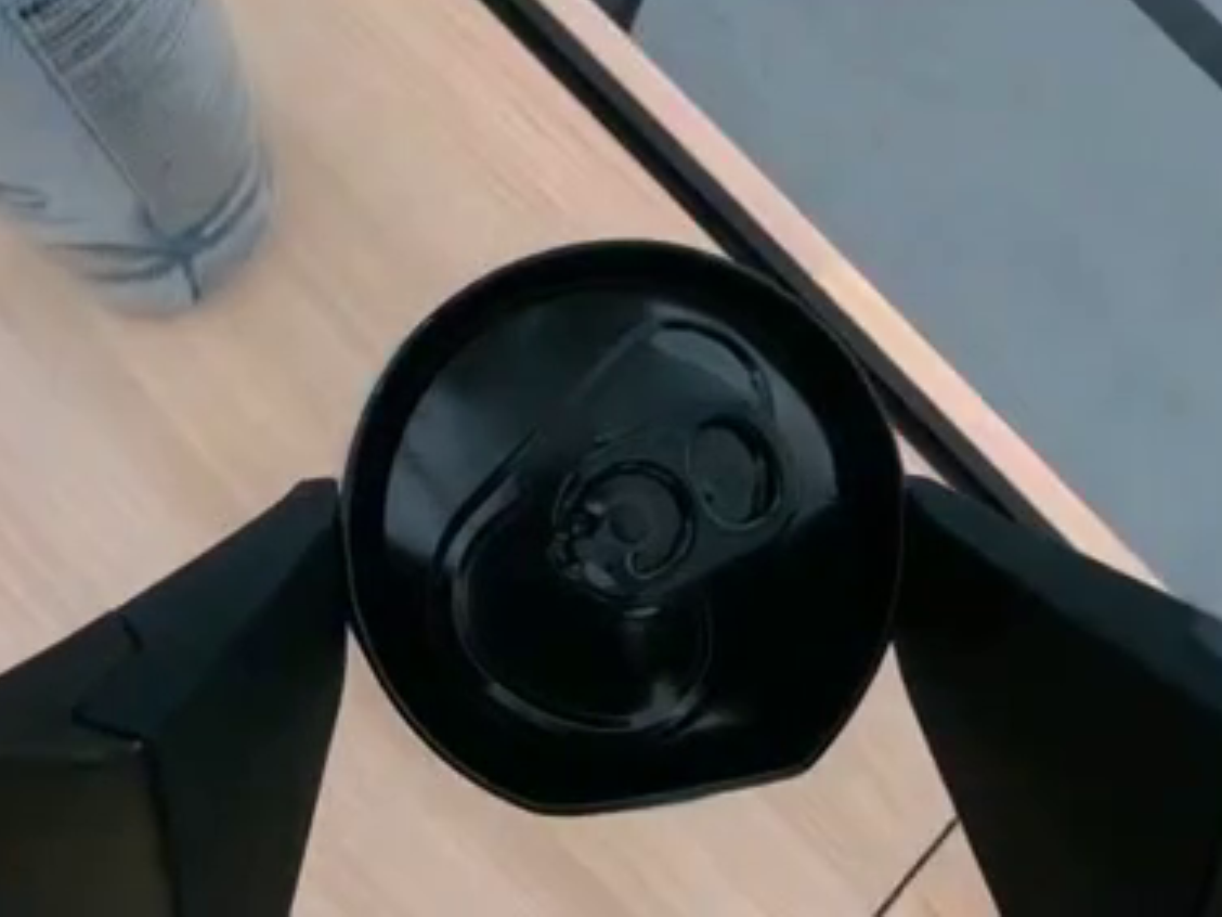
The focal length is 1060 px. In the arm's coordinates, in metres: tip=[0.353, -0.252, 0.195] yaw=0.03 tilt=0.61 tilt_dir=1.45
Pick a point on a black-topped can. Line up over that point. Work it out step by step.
Black-topped can: at (622, 528)
Going straight down, the gripper lands at: (637, 518)
Error right in the picture ≈ -0.003 m
Error up in the picture ≈ -0.001 m
Picture right, in the arm's axes = (cos(yaw), sin(yaw)) = (cos(0.03), sin(0.03)) = (1.000, 0.030)
Picture up, in the arm's axes = (-sin(yaw), cos(yaw)) = (-0.030, 1.000)
Move = error right · picture right + error up · picture up = -0.003 · (1.000, 0.030) + (-0.001) · (-0.030, 1.000) = (-0.003, -0.001) m
New position = tip + move = (0.353, -0.252) + (-0.003, -0.001) = (0.350, -0.253) m
Distance to move = √((-0.003)² + (-0.001)²) = 0.003 m
Lined up before the move (within 0.02 m)? 0.003 < 0.02, so yes
